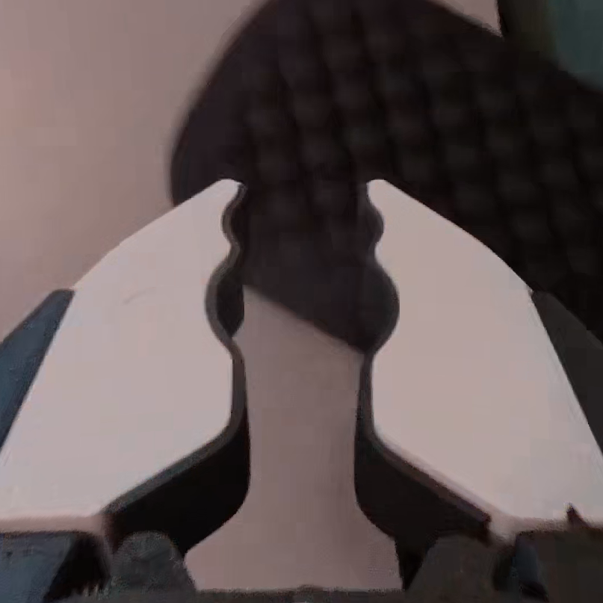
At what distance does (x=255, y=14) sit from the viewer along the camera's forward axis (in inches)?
8.13

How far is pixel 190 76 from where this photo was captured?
0.22 metres

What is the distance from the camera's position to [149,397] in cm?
7.8

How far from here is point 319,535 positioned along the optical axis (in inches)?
8.76

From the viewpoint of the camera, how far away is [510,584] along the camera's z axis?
69 millimetres

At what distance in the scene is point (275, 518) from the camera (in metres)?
0.22

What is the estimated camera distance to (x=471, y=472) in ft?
0.23

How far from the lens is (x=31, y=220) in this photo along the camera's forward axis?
218 millimetres
